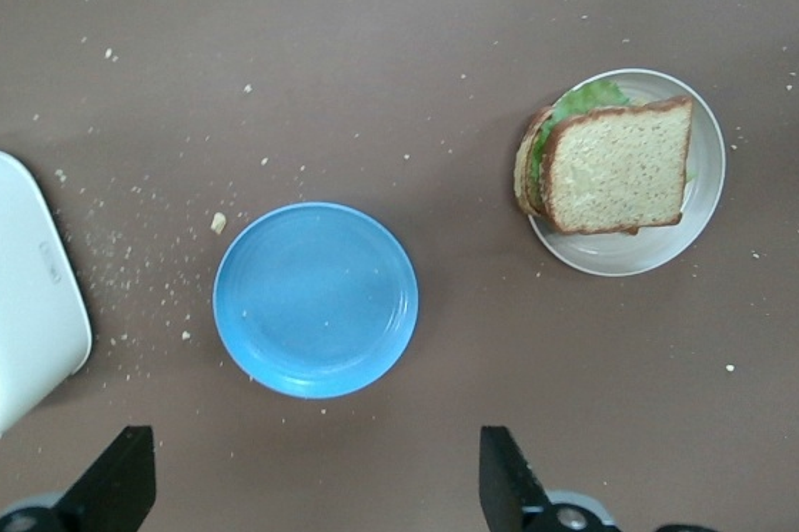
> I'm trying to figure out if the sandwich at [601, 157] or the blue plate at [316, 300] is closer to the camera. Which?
The sandwich.
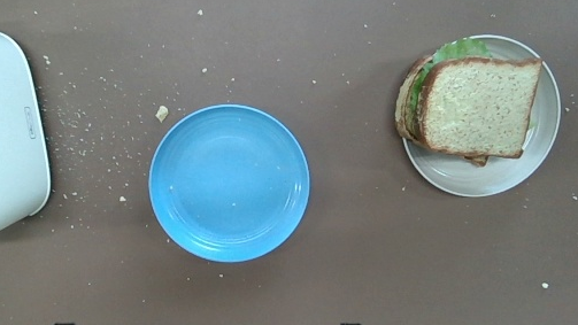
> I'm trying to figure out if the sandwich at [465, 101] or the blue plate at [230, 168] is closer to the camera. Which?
The sandwich.
